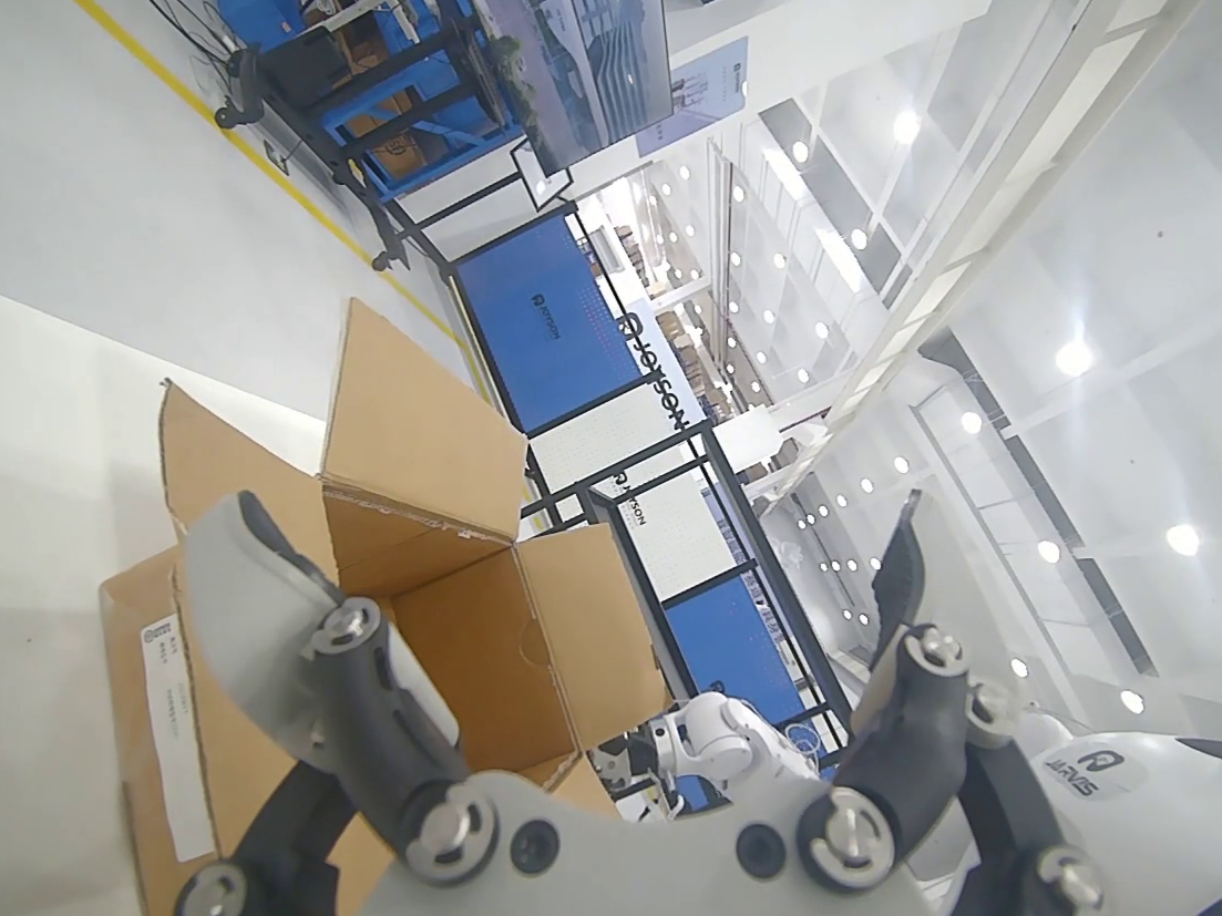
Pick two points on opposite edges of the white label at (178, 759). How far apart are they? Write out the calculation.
True size ≈ 12.9 cm
Opposite edges: (157, 621), (194, 858)
Size in the image = √((194 − 157)² + (858 − 621)²) = 240 px
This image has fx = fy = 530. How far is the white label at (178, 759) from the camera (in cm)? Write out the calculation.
Distance = focal length × true size ÷ size in the image = 530 × 12.9 ÷ 240 = 28.5 cm
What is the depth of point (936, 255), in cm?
467.6
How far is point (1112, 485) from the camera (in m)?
4.467
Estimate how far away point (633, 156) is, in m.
3.745
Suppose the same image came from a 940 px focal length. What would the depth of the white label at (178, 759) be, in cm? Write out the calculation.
Distance = focal length × true size ÷ size in the image = 940 × 12.9 ÷ 240 = 50.5 cm
